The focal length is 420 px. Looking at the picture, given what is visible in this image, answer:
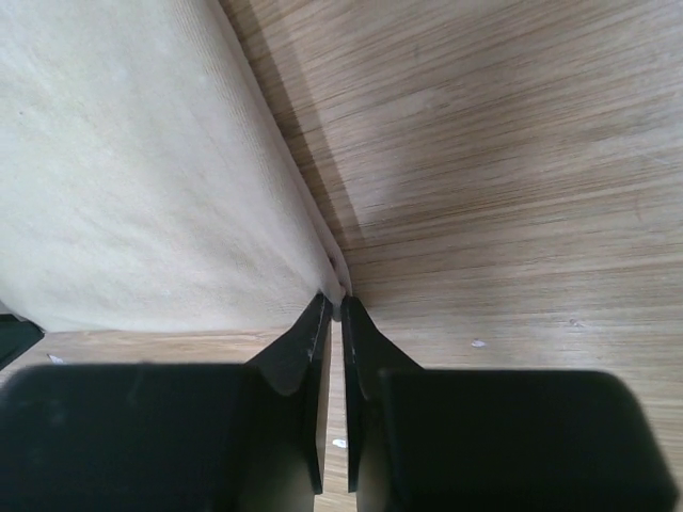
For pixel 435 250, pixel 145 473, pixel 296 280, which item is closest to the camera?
pixel 145 473

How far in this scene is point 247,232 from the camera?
0.477ft

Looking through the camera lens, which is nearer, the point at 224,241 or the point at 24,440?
the point at 24,440

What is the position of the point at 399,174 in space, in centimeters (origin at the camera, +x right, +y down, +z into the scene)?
(1.6, -2.3, 11.7)

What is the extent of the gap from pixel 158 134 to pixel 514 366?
0.140m

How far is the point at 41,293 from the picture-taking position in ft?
0.758

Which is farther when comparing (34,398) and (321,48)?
(321,48)

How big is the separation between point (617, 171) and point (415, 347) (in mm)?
85

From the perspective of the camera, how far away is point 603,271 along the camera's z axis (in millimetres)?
109

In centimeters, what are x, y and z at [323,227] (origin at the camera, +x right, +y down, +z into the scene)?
(-0.6, -0.9, 13.5)

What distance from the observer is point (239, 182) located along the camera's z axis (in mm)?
133

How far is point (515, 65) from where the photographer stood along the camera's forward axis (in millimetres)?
92

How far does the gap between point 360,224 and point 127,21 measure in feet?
0.288

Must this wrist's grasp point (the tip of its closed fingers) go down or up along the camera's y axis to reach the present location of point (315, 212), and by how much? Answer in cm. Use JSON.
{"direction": "up", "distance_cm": 3.2}

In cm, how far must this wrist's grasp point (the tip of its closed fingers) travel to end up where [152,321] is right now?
11.0

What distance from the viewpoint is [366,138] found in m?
0.115

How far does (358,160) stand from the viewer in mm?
120

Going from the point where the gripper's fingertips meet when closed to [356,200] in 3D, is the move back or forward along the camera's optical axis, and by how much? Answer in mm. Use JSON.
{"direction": "back", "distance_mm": 22}

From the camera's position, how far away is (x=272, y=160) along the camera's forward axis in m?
0.123

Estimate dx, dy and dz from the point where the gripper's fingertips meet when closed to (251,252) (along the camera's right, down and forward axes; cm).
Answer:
(-3.0, -1.9, 0.1)

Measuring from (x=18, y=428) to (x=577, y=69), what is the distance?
0.107m

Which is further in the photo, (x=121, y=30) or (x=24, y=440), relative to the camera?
(x=121, y=30)

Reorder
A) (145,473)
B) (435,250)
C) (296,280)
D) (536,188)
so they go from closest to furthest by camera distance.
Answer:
(145,473)
(536,188)
(435,250)
(296,280)

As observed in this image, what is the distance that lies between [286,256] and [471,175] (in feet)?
0.218

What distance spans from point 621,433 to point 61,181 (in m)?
0.199

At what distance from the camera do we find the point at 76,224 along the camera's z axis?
182 millimetres

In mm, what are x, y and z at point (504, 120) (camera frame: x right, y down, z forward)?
(38, -32, 99)
